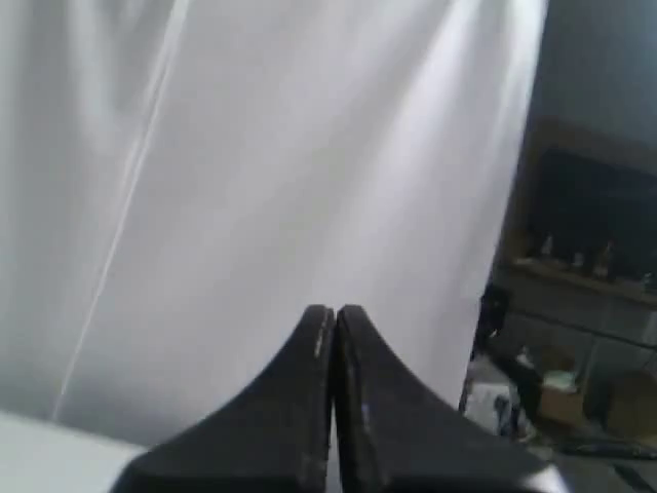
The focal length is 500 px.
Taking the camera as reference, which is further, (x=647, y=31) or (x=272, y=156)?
(x=647, y=31)

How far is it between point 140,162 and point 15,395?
0.447m

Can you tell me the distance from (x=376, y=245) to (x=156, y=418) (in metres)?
0.475

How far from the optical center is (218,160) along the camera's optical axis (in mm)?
825

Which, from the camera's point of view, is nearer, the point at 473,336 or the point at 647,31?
the point at 473,336

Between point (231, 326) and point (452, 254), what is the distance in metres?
0.393

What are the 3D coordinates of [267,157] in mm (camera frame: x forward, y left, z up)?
(831, 99, 112)

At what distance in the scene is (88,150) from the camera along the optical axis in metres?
0.802

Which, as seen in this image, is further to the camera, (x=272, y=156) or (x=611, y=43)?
(x=611, y=43)

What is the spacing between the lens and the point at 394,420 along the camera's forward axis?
0.068 metres

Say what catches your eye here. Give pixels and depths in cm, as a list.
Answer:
- white curtain (258, 155): 82.9 cm
- dim shelf (589, 269): 356.0 cm

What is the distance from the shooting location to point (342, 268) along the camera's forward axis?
85.4 cm

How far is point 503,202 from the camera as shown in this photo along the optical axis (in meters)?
0.854

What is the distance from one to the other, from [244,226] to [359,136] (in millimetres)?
242

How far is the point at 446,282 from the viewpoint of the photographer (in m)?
0.861

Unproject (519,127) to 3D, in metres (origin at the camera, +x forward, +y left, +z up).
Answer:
(0.846, -0.319, 0.163)

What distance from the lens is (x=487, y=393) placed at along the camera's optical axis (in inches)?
115.72

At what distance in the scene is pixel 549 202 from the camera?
3541mm
